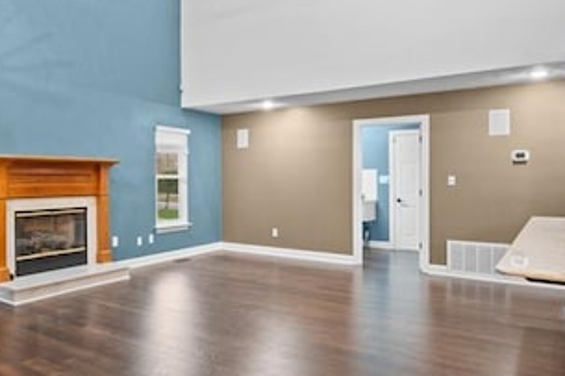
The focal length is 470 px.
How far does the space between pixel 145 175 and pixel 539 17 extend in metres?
5.00

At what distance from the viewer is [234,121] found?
334 inches

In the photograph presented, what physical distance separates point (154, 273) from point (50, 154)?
2135mm

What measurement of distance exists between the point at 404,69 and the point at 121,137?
3746 mm

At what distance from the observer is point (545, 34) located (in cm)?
554

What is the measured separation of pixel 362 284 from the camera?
615 cm

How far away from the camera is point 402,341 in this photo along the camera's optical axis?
4069 mm

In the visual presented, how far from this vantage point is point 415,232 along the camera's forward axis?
30.3 ft

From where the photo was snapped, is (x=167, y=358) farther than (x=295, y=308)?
No

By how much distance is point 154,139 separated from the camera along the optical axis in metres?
7.02

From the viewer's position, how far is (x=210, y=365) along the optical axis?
3254 mm

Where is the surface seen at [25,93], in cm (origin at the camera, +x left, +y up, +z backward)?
(300, 111, -493)

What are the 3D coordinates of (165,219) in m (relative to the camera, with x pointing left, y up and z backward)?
(1.92, -0.50, -7.39)

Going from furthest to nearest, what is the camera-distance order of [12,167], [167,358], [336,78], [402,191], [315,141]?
[402,191] → [315,141] → [336,78] → [12,167] → [167,358]

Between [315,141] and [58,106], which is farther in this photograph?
[315,141]

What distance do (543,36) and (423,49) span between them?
1.10 meters

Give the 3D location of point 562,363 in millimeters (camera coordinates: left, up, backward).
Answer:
(-1803, -1190, -3834)

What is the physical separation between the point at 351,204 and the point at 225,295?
9.72 ft

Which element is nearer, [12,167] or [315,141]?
[12,167]

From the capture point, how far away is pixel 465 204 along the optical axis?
689cm

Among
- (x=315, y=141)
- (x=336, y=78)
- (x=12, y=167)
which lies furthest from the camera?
(x=315, y=141)

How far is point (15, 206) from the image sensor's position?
188 inches

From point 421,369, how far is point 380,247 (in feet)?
19.1
